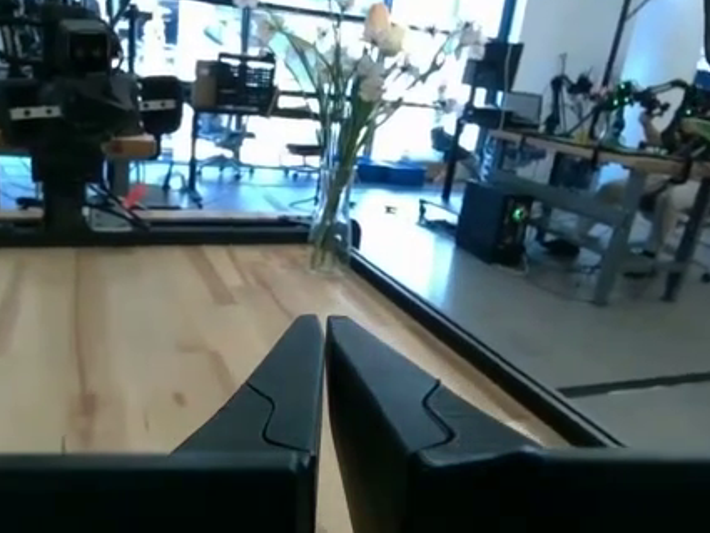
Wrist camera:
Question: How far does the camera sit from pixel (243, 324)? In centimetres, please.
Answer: 54.3

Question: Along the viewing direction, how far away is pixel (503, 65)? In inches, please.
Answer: 158.1

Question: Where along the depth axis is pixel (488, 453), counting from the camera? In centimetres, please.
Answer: 5.9

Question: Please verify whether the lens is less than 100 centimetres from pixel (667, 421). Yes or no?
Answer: no

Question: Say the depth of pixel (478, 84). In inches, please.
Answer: 163.9

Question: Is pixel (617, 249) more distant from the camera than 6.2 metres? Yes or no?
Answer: no

